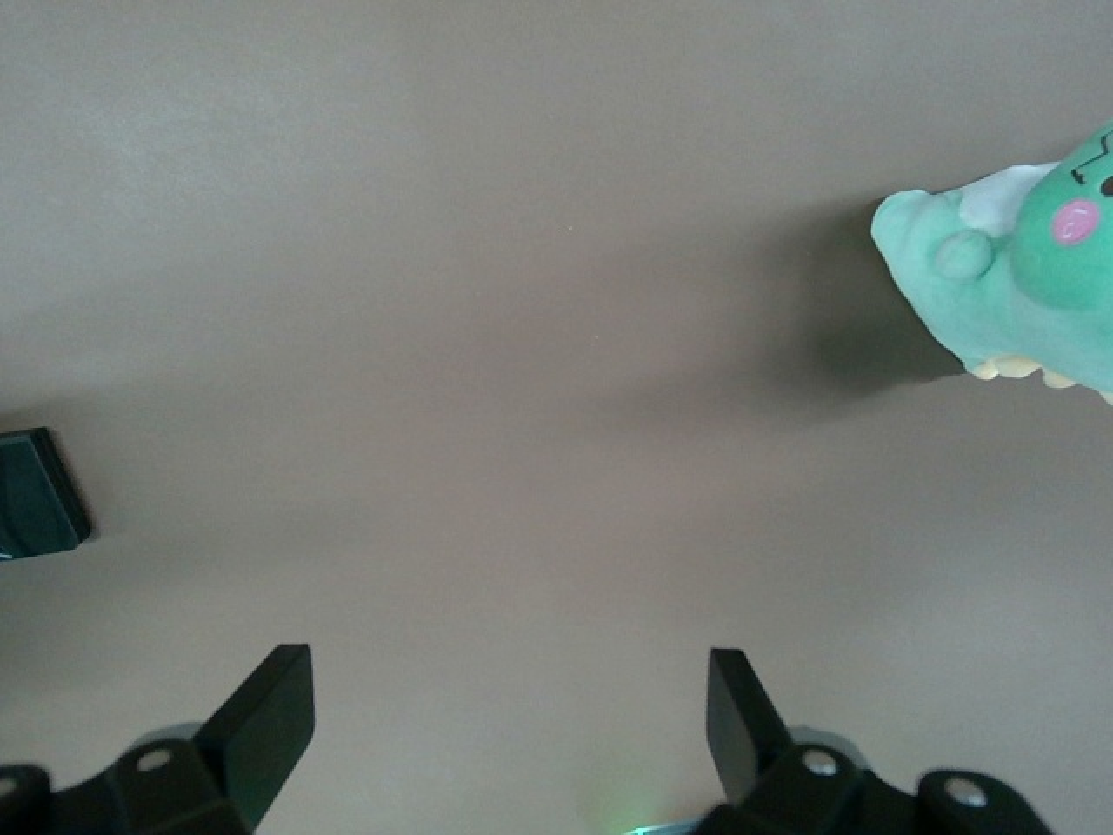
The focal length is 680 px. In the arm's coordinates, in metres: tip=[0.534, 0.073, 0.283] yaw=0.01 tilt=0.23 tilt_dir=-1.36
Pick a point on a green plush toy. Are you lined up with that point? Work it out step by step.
Green plush toy: pixel (1025, 277)
Spot straight below the gripper: (517, 366)
Offset right in the image ≈ 0.234 m
Offset up in the image ≈ 0.069 m
Image right, in the arm's axes = (cos(yaw), sin(yaw)) = (cos(0.01), sin(0.01)) = (1.000, 0.010)
Image up, in the arm's axes = (-sin(yaw), cos(yaw)) = (-0.010, 1.000)
Move = offset right · image right + offset up · image up = 0.234 · (1.000, 0.010) + 0.069 · (-0.010, 1.000) = (0.233, 0.071) m
Goal = tip + move = (0.534, 0.073) + (0.233, 0.071) = (0.767, 0.144) m
Distance to move = √(0.233² + 0.071²) = 0.244 m
Lined up (within 0.02 m)? 0.244 ≥ 0.02, so no
